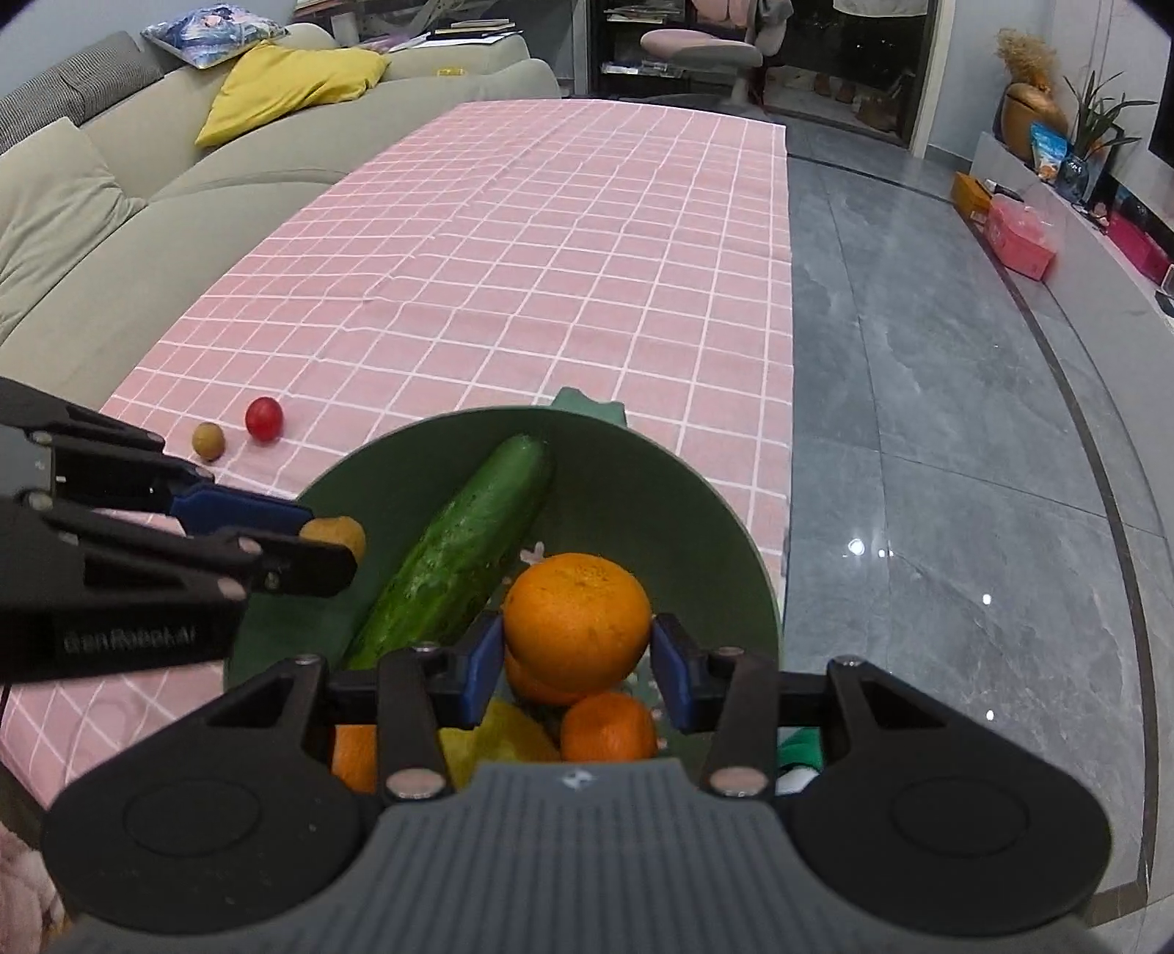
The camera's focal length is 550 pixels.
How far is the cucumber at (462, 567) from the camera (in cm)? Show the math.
True size: about 3.5 cm
Edges: (420, 538), (494, 589)
Size in the image = sqrt((494 - 420)^2 + (589 - 538)^2) = 90 px
Distance from the camera = focal length * true size / size in the image = 550 * 3.5 / 90 = 21.4 cm
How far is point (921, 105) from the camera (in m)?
1.789
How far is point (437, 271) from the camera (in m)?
0.444
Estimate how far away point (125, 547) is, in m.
0.092
